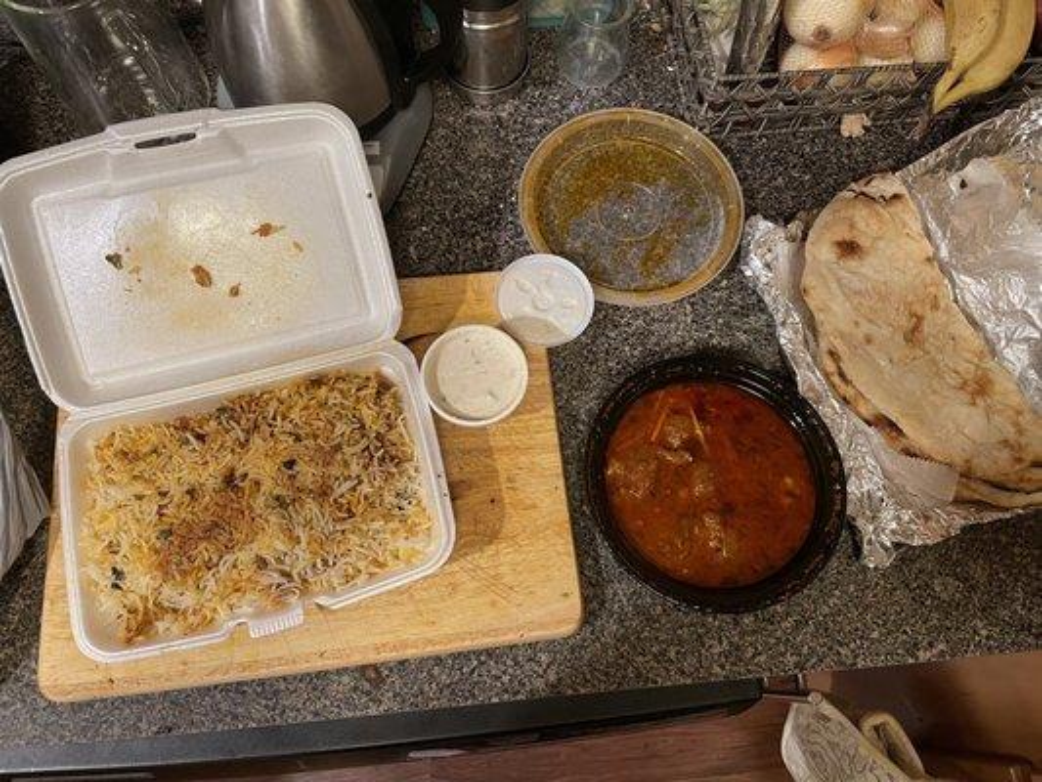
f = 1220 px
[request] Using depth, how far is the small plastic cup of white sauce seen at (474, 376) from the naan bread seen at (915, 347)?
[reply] 28.9 centimeters
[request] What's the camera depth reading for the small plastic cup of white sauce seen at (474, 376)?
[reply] 82.4 centimeters
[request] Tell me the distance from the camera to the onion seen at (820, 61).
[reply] 81.4 centimeters
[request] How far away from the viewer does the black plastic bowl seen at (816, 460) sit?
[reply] 81.4 centimeters
